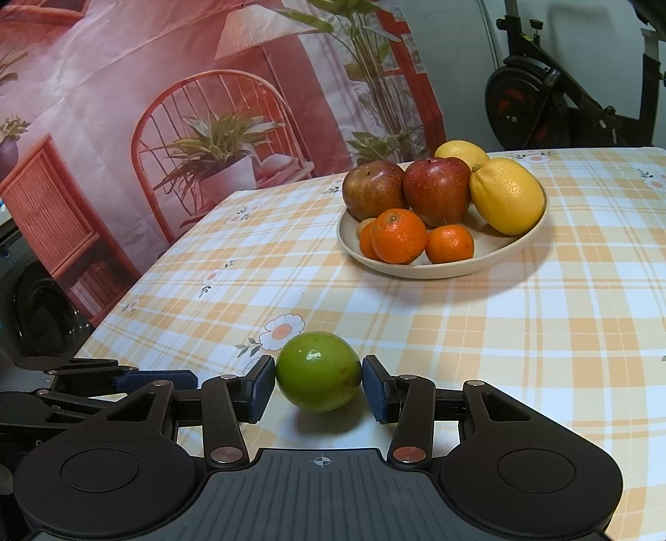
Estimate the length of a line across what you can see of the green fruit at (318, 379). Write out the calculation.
True span ≈ 3.9 cm
Opposite edges: (318, 331), (318, 412)
Span in the image = 412 - 331 = 81 px
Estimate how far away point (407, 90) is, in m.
0.781
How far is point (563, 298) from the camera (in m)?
0.154
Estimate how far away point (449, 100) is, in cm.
112.5
